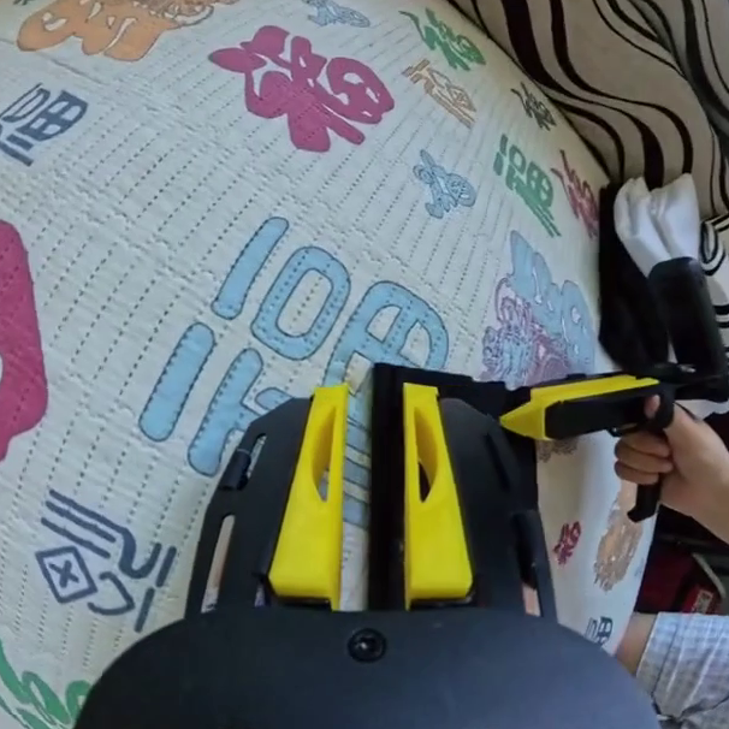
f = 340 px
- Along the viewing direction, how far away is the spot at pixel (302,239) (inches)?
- 4.9 in.
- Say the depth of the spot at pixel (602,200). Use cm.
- 29.9 cm.
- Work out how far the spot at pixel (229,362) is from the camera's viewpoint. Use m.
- 0.107 m.
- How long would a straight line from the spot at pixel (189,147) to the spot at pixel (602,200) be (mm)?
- 399 mm.
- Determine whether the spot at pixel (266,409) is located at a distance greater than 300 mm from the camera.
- No.
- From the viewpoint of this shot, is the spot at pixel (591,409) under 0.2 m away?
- Yes.
